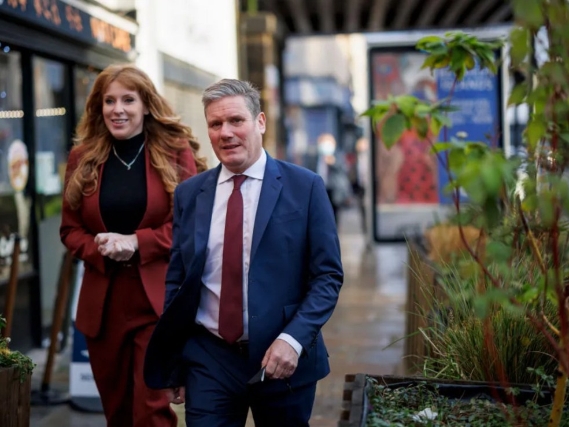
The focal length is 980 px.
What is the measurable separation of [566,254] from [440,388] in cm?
361

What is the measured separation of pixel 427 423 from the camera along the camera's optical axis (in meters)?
2.88

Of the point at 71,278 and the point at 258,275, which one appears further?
the point at 71,278

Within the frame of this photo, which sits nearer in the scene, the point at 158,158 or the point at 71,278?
the point at 158,158

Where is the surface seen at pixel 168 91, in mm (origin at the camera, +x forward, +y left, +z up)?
(10991, 1305, 1370)

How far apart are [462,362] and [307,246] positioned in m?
0.83

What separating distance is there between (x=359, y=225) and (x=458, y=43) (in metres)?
21.5

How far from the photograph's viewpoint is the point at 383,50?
14.6 m

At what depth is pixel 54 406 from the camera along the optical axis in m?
6.15

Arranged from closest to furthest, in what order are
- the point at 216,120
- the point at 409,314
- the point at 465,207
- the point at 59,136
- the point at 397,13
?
the point at 216,120 → the point at 465,207 → the point at 409,314 → the point at 59,136 → the point at 397,13

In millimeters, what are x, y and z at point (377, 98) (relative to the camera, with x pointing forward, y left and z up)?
(14978, -1432, 1769)

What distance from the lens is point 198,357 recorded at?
3.28 meters

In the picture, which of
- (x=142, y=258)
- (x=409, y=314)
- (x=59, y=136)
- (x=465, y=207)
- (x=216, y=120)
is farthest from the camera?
(x=59, y=136)

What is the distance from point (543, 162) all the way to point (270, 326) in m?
1.22

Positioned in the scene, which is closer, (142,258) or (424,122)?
(424,122)

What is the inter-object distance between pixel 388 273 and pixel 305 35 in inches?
432

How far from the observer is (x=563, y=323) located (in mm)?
2458

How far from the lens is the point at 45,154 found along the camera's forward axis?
8.30 meters

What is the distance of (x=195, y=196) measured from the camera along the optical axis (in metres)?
3.39

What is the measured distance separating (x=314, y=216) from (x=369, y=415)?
0.73 m

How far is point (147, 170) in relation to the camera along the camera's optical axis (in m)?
4.26

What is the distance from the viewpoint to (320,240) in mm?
3246

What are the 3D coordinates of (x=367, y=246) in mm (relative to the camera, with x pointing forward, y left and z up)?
(16548, -1406, -553)
